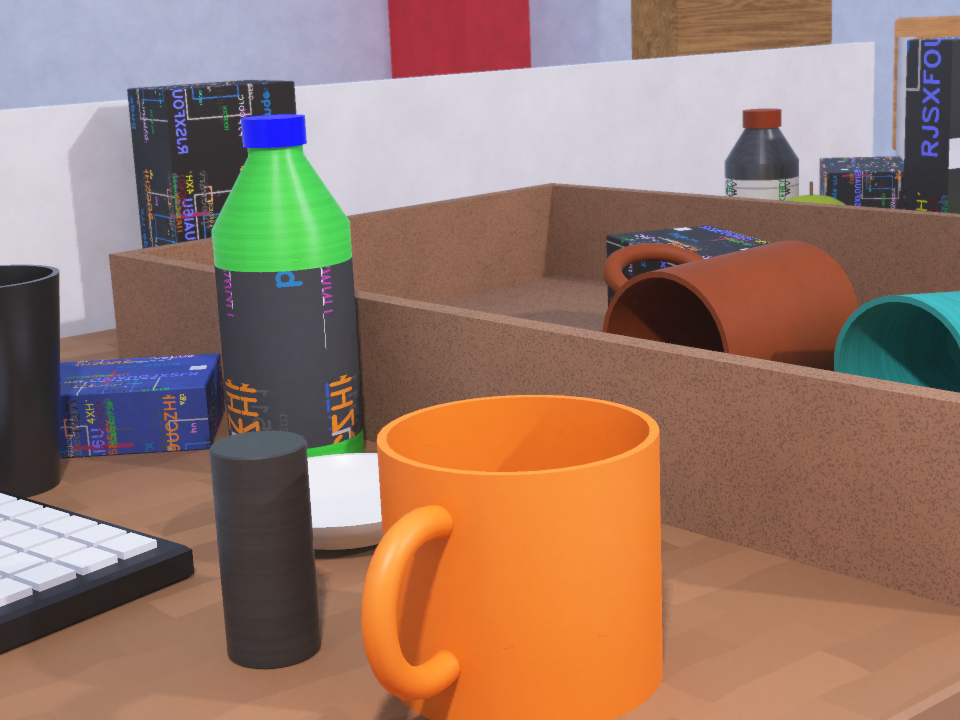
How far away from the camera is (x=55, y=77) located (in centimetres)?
384.7

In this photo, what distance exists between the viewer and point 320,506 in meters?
0.650

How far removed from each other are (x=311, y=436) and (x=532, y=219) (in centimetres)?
49.8

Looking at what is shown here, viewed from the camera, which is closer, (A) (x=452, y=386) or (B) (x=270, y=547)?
(B) (x=270, y=547)

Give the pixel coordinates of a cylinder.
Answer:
[266,548]

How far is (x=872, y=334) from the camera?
726 millimetres

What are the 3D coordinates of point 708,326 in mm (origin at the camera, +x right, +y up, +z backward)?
(127, 19, -817)

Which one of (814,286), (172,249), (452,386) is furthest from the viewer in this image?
(172,249)

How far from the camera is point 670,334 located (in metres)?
0.795

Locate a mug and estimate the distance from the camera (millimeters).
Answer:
[518, 560], 434 millimeters

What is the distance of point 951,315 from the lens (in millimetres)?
676

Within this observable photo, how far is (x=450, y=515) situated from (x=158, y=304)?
495mm

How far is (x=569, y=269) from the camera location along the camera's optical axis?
1.172 m

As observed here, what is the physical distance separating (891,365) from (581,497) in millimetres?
356

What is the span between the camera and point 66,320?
1056 millimetres

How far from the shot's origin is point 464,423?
1.673ft

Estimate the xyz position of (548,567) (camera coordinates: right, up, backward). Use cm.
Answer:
(2.0, -6.1, -43.5)

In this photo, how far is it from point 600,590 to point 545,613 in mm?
18

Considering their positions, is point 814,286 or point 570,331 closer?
point 570,331
